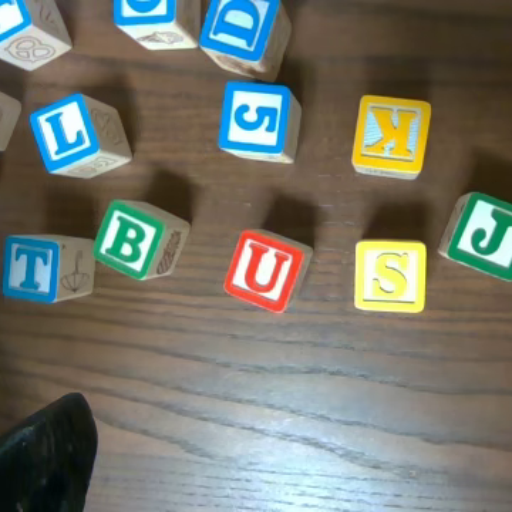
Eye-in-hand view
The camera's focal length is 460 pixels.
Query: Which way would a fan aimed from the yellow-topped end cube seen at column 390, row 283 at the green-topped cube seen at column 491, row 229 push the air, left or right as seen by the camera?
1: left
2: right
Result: 2
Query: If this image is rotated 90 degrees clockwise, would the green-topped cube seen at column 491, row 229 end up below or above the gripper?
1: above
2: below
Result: 2
